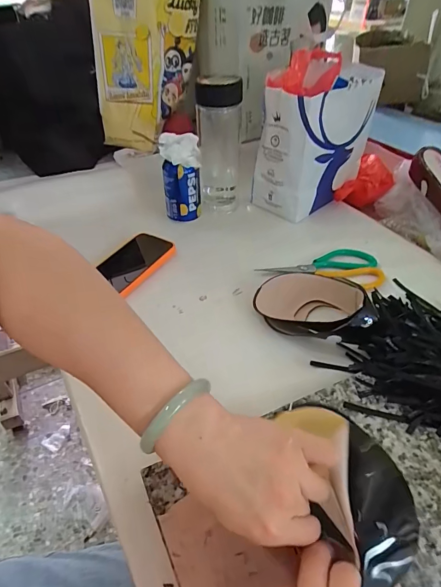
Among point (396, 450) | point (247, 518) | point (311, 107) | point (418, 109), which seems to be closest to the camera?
point (247, 518)

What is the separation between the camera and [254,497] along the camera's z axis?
8.85 inches

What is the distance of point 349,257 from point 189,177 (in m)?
0.308

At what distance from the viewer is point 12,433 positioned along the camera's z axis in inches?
44.58

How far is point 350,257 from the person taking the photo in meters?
0.618

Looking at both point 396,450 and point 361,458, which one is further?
point 396,450

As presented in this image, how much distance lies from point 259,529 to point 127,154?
781 millimetres

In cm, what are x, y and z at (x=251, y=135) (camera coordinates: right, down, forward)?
(7.3, -36.4, 89.6)

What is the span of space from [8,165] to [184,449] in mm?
803

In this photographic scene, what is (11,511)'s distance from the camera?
3.131 ft

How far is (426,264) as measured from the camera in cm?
62.1

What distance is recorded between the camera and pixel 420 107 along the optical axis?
1.119 m

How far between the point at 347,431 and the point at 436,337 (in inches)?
7.63

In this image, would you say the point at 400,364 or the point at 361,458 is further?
the point at 400,364

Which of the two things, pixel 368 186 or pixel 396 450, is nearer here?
pixel 396 450

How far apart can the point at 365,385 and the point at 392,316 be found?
0.409 feet

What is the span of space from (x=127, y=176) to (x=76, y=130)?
15.1 centimetres

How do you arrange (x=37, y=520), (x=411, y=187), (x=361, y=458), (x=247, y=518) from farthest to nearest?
1. (x=37, y=520)
2. (x=411, y=187)
3. (x=361, y=458)
4. (x=247, y=518)

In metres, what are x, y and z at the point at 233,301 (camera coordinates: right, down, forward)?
(0.020, 0.014, 0.553)

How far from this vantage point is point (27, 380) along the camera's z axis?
4.287 ft

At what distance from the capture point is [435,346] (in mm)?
404

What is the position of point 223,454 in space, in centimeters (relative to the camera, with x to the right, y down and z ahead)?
(0.2, 10.9, 23.6)

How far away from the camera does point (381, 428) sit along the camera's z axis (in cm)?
36.2
